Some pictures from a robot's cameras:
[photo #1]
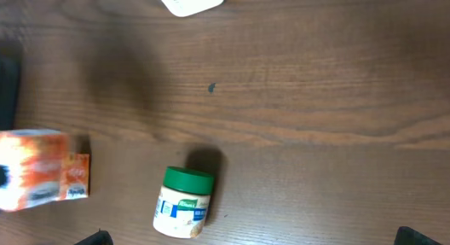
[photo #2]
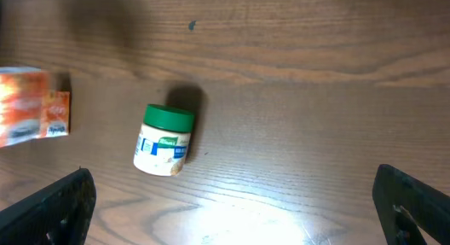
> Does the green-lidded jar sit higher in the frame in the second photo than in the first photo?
yes
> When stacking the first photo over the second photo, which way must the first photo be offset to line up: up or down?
up
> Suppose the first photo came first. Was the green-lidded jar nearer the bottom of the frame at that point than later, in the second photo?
yes
